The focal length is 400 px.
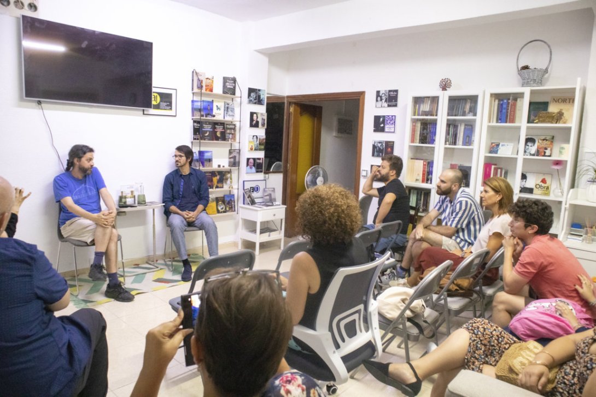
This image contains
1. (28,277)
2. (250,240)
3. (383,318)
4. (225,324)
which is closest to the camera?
(225,324)

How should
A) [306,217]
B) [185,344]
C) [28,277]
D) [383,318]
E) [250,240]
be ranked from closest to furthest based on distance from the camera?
[185,344]
[28,277]
[306,217]
[383,318]
[250,240]

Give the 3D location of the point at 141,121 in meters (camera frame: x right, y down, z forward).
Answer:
(-1.76, -0.87, 4.54)

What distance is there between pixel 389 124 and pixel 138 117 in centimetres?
305

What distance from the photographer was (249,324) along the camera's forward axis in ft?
2.69

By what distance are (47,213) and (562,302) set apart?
4280mm

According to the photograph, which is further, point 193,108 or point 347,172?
point 347,172

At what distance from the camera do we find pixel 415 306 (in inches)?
95.9

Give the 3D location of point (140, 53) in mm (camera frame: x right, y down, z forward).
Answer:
(-1726, -1586, 4398)

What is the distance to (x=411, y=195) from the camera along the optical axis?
16.2ft

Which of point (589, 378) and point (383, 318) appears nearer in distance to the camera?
point (589, 378)

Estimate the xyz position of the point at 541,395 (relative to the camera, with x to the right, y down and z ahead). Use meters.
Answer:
(1.01, 0.82, 1.67)

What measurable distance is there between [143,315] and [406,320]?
7.16ft

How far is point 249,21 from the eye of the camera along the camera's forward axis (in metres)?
5.38

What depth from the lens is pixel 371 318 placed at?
2064 mm

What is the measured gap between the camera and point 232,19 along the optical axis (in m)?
5.33

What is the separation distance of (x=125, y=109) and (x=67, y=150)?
743 millimetres

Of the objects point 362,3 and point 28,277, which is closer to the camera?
point 28,277

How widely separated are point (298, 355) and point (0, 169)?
11.1 ft

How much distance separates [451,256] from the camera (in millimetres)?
3111

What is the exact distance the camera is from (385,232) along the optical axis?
3646 millimetres

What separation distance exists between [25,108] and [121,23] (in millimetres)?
1333

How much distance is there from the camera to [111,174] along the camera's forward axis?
14.2 feet
